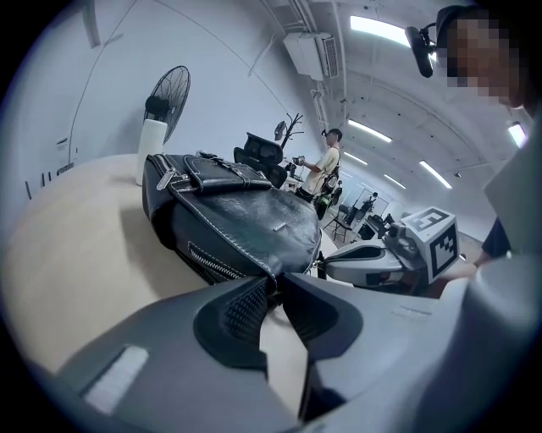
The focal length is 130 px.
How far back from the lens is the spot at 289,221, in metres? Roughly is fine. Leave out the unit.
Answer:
0.2
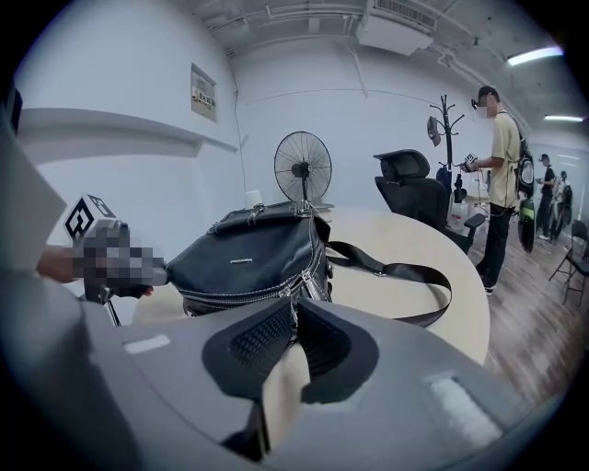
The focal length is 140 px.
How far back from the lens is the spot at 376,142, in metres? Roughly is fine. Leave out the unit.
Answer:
1.4
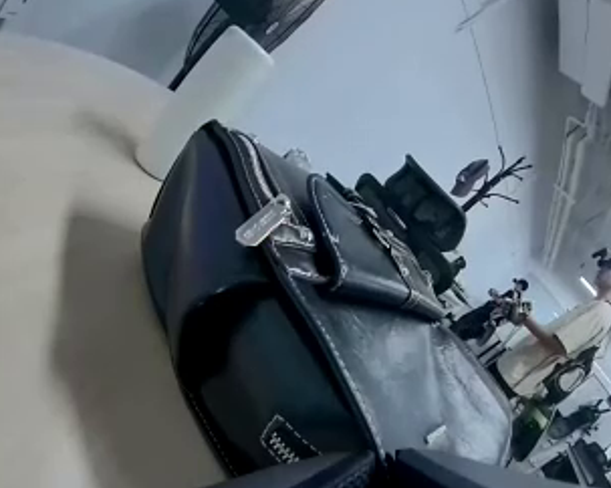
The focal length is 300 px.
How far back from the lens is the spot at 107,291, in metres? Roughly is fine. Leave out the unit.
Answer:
0.2
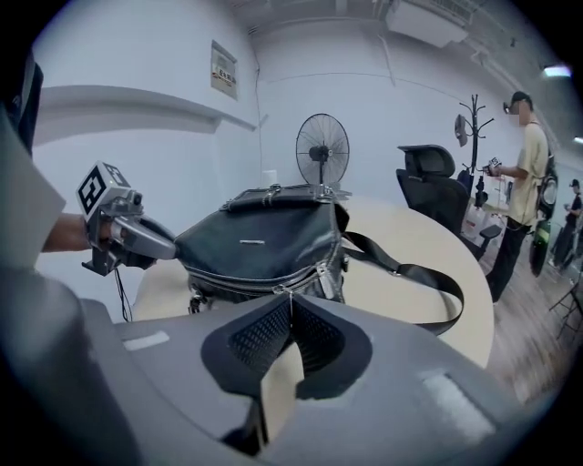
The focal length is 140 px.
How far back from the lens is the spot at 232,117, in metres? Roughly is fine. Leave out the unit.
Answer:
1.0
